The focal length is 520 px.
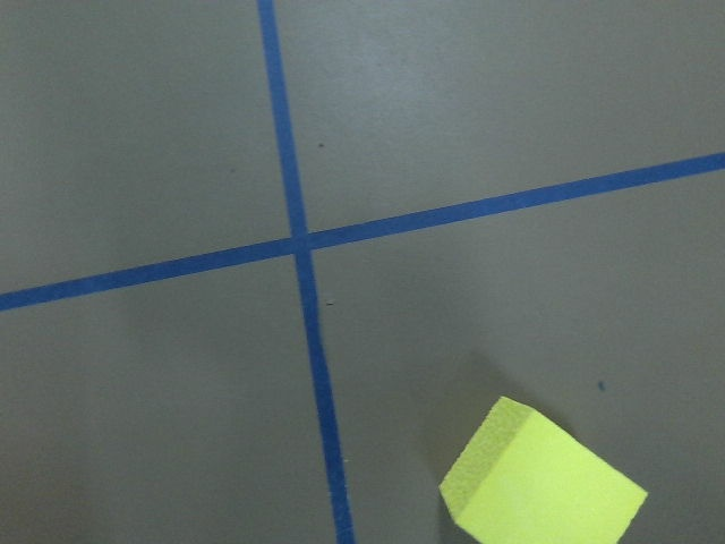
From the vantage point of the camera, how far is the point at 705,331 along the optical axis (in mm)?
295

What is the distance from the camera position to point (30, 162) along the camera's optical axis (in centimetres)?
30.8

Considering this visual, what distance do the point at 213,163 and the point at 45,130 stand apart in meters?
0.103

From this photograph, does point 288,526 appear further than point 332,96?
No

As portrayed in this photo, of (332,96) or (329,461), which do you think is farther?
(332,96)

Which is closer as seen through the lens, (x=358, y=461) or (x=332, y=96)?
(x=358, y=461)

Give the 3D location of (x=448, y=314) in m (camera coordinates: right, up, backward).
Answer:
(0.048, -0.025, -0.297)

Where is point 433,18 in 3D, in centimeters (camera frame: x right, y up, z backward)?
(4.3, 15.3, -31.7)

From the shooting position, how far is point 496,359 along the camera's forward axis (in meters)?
0.294

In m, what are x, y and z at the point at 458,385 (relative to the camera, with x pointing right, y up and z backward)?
(0.053, -0.065, -0.292)

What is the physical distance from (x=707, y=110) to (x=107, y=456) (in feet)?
1.313

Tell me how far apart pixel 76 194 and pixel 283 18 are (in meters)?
0.162

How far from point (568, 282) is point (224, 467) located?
8.61 inches

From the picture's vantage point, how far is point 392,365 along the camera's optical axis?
294mm

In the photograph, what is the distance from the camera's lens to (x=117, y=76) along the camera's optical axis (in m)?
0.314

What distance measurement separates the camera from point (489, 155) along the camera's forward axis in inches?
12.10

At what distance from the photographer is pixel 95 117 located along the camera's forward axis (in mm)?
311

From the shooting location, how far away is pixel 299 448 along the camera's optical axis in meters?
0.289

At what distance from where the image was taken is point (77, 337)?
0.297m

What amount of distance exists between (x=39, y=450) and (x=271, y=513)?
13.4cm

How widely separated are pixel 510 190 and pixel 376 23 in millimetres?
130
